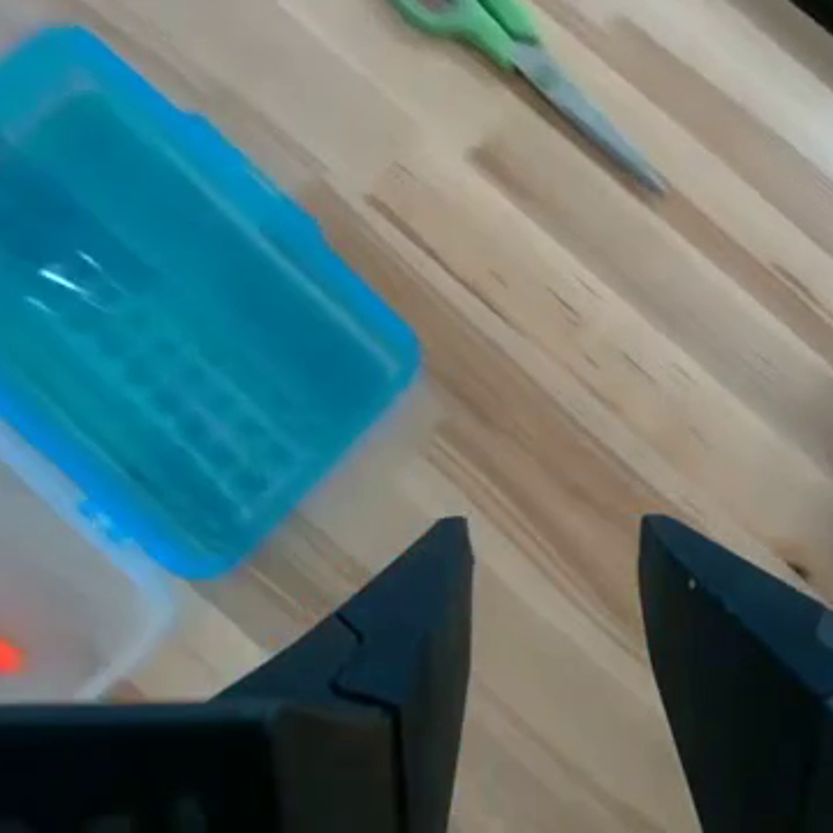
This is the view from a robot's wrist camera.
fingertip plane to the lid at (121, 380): 8.4 inches
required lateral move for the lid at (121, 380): Left
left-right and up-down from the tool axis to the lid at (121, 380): Left: 6.9 inches; down: 1.7 inches
